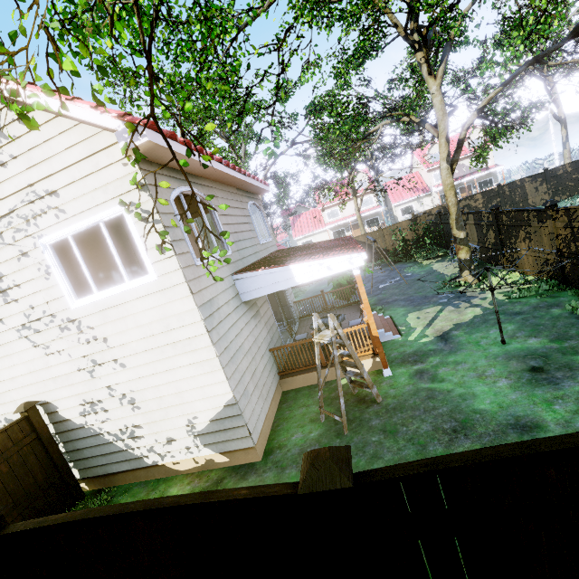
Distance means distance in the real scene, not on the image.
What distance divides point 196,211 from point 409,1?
10.4m

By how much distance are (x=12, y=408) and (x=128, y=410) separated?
2.95 metres

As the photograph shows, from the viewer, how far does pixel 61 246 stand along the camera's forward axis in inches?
251

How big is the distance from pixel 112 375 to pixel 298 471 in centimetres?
413

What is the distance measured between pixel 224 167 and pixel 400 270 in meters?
12.5

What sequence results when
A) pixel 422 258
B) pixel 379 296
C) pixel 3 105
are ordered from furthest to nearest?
pixel 422 258, pixel 379 296, pixel 3 105

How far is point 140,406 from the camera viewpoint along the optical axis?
5.96m

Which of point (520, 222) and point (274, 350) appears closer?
point (274, 350)

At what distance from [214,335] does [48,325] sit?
11.3 feet

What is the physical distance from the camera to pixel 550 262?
8.86 metres

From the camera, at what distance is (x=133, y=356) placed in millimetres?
5707

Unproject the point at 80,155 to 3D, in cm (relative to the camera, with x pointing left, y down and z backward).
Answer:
(352, -227, -488)

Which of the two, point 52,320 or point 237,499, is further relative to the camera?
point 52,320

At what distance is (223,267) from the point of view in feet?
22.3

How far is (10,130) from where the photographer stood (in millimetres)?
4980

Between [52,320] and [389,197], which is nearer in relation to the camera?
[52,320]

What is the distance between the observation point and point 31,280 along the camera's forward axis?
5656 millimetres

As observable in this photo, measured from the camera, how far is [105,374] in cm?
592

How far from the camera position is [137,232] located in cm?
507

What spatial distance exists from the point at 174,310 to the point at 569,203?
23207 millimetres

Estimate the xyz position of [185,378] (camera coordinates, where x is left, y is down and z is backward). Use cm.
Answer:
(204, 174, -565)

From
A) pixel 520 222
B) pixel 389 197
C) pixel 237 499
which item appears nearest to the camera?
pixel 237 499

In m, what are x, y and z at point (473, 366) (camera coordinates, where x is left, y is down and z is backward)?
(-4.08, 1.72, -6.42)
